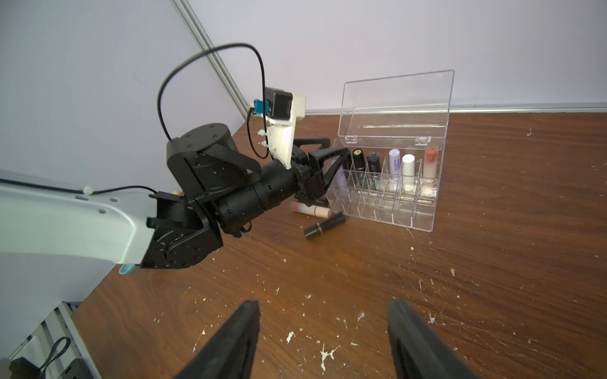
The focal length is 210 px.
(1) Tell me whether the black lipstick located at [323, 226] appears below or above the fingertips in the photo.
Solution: above
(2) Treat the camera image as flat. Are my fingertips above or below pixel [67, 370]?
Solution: above
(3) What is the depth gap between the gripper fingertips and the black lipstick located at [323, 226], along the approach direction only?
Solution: 26.2 cm
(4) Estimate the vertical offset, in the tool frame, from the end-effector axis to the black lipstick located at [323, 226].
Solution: down by 14.3 cm
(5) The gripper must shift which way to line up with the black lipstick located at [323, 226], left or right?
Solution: right
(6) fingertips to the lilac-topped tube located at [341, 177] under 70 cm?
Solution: yes
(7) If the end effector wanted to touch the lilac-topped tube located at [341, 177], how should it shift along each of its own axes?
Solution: right by 4.9 cm, down by 6.5 cm, forward by 29.4 cm
